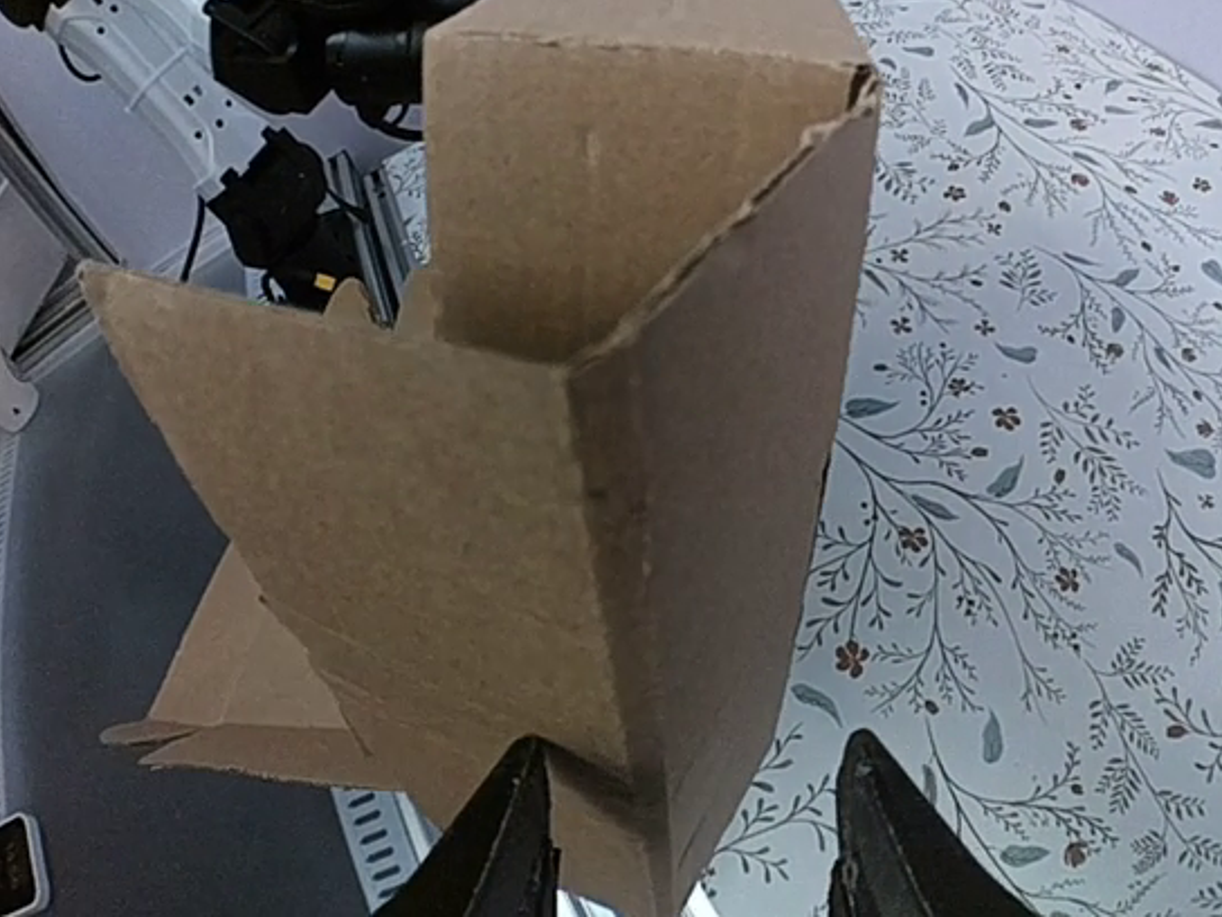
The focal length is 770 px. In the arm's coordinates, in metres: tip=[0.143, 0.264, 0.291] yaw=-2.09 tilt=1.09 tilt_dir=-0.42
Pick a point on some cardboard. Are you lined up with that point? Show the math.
Cardboard: at (522, 511)
Where the gripper would land if it went straight down: (806, 839)
Offset right in the image ≈ -0.006 m
Offset up in the image ≈ 0.017 m
Image right, in the arm's axes = (cos(yaw), sin(yaw)) = (cos(-2.09), sin(-2.09)) = (-0.496, -0.868)
Image up, in the arm's axes = (-sin(yaw), cos(yaw)) = (0.868, -0.496)
Move = offset right × image right + offset up × image up = -0.006 × (-0.496, -0.868) + 0.017 × (0.868, -0.496) = (0.018, -0.003) m
New position = tip + move = (0.143, 0.264) + (0.018, -0.003) = (0.161, 0.261) m
Length of the move = √(0.018² + (-0.003)²) = 0.018 m
Lined up (within 0.02 m)? 0.018 < 0.02, so yes
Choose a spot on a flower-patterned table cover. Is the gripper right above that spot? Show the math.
Flower-patterned table cover: at (1099, 589)
Where the gripper would land if it went straight down: (806, 839)
Offset right in the image ≈ 0.167 m
Offset up in the image ≈ 0.106 m
Image right, in the arm's axes = (cos(yaw), sin(yaw)) = (cos(-2.09), sin(-2.09)) = (-0.496, -0.868)
Image up, in the arm's axes = (-sin(yaw), cos(yaw)) = (0.868, -0.496)
Move = offset right × image right + offset up × image up = 0.167 × (-0.496, -0.868) + 0.106 × (0.868, -0.496) = (0.009, -0.198) m
New position = tip + move = (0.143, 0.264) + (0.009, -0.198) = (0.152, 0.066) m
Length of the move = √(0.009² + (-0.198)²) = 0.198 m
Lined up (within 0.02 m)? 0.198 ≥ 0.02, so no
